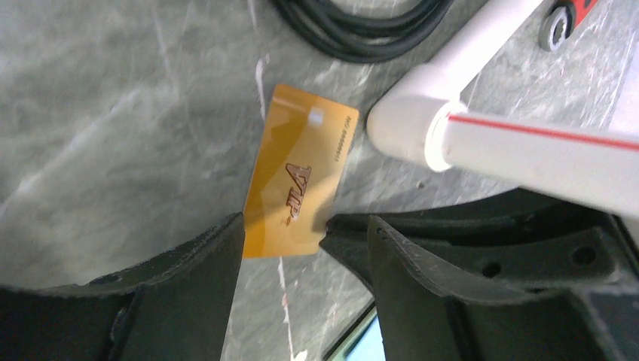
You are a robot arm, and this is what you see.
What's the depth to the orange credit card located at 309,128 in millimeters? Answer in a sentence.
Answer:
Looking through the camera, the orange credit card located at 309,128 is about 160 mm away.
is it lined up with the orange credit card located at 309,128 within 40 mm or not
Reply YES or NO.
Answer:
YES
